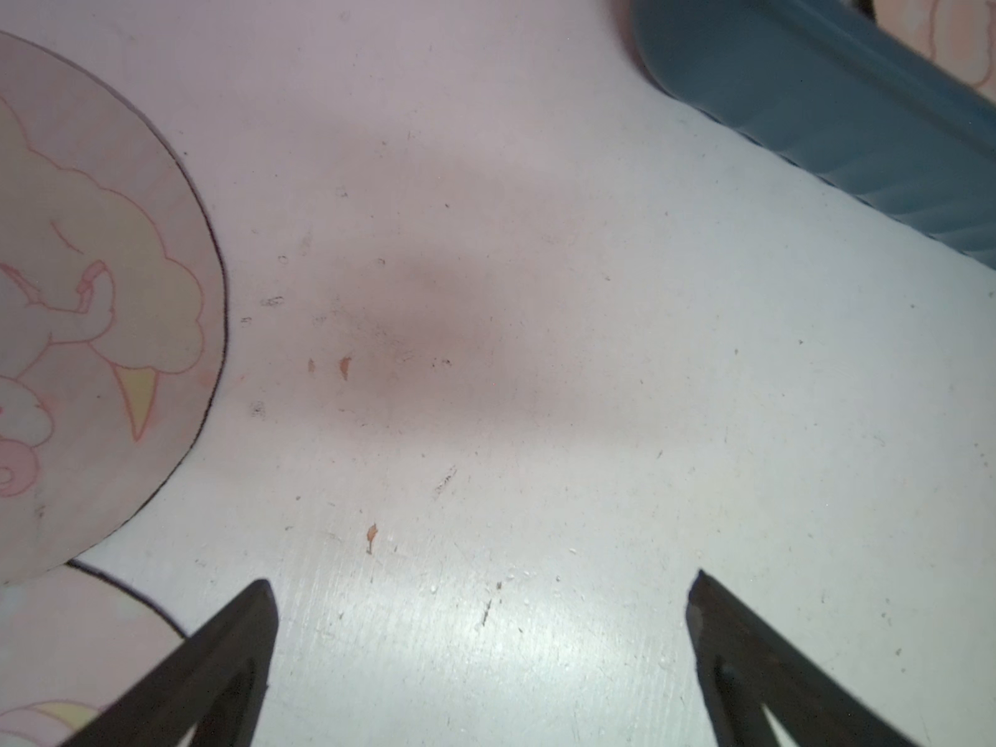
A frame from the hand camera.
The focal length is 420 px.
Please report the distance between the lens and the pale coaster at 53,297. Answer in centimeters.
14.5 cm.
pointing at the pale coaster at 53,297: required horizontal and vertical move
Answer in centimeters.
Adjust 14.7 cm to the left and 4.3 cm up.
